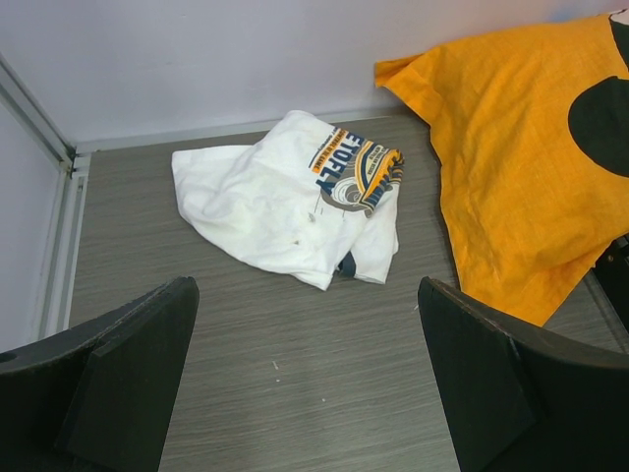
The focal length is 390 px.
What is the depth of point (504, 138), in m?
0.482
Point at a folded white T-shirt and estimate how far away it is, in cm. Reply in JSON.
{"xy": [285, 197], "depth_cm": 51.7}
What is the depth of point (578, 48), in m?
0.486
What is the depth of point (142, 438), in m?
0.102
